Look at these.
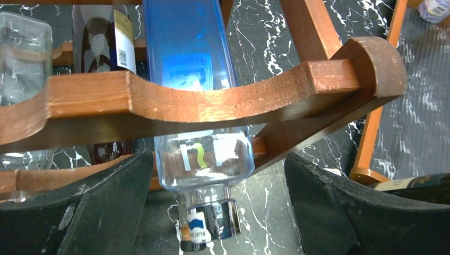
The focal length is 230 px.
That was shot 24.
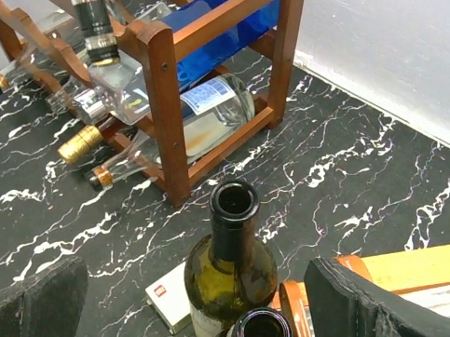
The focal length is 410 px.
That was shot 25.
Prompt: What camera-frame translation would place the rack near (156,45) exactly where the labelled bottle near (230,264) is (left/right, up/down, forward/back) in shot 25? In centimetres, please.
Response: 6.2 cm right, 17.9 cm down, 7.6 cm back

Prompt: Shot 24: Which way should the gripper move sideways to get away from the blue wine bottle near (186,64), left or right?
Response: right

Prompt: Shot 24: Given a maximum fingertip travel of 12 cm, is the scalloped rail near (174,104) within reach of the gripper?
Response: yes

